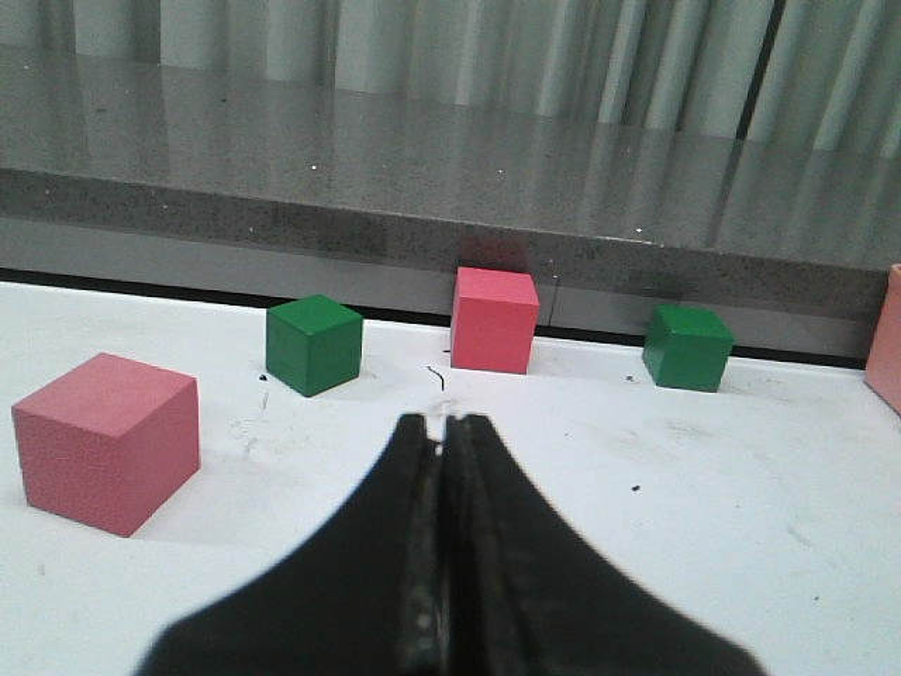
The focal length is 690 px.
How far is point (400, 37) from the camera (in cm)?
110.6
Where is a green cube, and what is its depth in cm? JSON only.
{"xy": [313, 342], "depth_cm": 44.9}
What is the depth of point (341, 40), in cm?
110.0
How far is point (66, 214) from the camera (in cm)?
54.9
